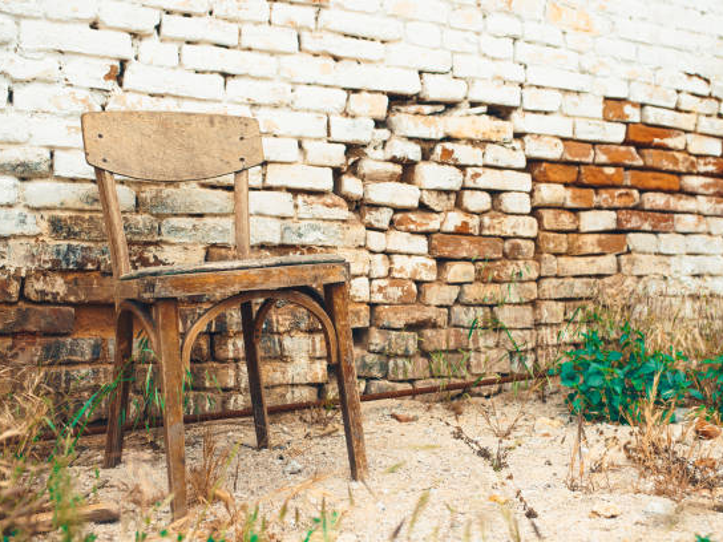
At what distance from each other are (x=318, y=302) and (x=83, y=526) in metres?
0.83

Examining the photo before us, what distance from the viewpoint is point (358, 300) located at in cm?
265

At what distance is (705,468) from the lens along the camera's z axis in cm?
182

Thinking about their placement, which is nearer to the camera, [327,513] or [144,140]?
[327,513]

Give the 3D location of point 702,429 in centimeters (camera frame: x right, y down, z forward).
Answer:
(120, 56, 224)

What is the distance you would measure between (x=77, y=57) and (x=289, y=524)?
68.4 inches

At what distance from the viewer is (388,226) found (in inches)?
107

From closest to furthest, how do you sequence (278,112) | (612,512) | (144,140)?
(612,512) → (144,140) → (278,112)

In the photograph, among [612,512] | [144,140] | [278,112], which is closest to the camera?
[612,512]

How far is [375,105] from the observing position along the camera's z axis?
267 cm

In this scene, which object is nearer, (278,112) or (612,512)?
(612,512)

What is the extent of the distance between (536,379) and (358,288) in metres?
0.93

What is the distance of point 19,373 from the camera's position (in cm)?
213

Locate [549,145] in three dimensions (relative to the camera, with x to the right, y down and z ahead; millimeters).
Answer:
(872, -582, 2962)

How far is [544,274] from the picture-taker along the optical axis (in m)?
2.97

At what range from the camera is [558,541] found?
1.50 meters

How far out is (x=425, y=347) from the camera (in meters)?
2.78

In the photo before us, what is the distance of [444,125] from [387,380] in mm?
1123

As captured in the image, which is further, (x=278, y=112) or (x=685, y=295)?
(x=685, y=295)

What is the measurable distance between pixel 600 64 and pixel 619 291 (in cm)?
109

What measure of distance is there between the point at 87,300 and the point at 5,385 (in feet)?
1.21

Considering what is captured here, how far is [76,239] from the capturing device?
2.28 m

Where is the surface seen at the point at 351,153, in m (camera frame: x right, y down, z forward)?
(-0.04, -0.49, 2.67)
